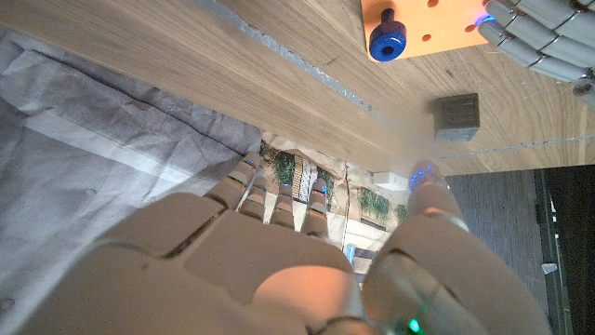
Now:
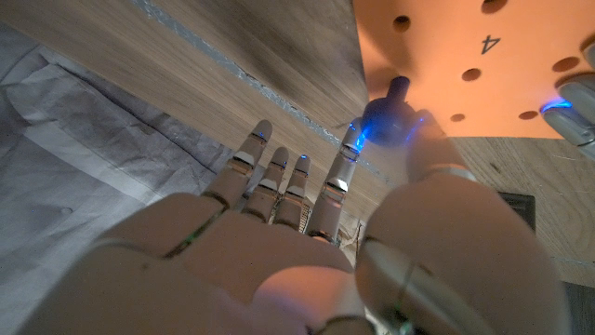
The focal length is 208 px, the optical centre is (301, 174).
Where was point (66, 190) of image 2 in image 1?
[84, 173]
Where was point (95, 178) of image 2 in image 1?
[107, 158]
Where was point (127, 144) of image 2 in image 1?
[128, 122]
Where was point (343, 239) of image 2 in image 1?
[334, 180]
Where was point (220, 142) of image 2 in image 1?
[212, 108]
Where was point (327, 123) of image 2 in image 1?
[320, 61]
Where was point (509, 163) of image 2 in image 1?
[458, 66]
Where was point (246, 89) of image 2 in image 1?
[247, 41]
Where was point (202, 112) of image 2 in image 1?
[197, 76]
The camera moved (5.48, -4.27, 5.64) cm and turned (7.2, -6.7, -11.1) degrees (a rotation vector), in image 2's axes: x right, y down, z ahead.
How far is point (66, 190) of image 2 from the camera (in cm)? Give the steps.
Same point in image 1: (84, 173)
Lens distortion: small
Without the rotation = (84, 173) rotated by (-7.2, 6.7, 11.1) degrees = (131, 163)
Shift in x = 131 - 66 = 65 px
Pixels from centre = 131 - 301 = -170 px
Depth = (focal length * move right - pixels from centre * move ahead) / shift = (208 * 5.48 - (-170) * 5.64) / 65 = (1139.84 - (-958.8)) / 65 = 2098.64 / 65 = 32.3 cm
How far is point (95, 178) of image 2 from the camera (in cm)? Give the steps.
Same point in image 1: (107, 158)
Lens distortion: small
Without the rotation = (107, 158) rotated by (-7.2, 6.7, 11.1) degrees = (153, 153)
Shift in x = 153 - 95 = 58 px
Pixels from centre = 153 - 301 = -148 px
Depth = (focal length * move right - pixels from centre * move ahead) / shift = (208 * 5.48 - (-148) * 5.64) / 58 = (1139.84 - (-834.72)) / 58 = 1974.56 / 58 = 34.0 cm
